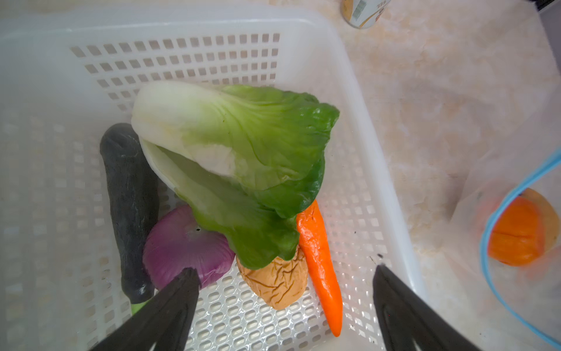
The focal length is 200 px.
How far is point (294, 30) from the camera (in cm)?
18.4
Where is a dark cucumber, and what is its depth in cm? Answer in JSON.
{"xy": [130, 197], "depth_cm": 17.7}
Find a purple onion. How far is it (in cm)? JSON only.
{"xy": [182, 246], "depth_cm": 15.3}
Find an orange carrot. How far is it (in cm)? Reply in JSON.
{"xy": [318, 258], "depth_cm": 20.3}
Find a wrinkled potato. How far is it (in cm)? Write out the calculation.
Location: (279, 282)
Edges: (249, 286), (309, 274)
Size in pixels = √((309 − 249)² + (286 − 274)²) = 61 px
True size ≈ 5.8 cm
Depth = focal length × true size ÷ size in pixels = 200 × 5.8 ÷ 61 = 19.0 cm
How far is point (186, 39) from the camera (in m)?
0.162
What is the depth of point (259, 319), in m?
0.210
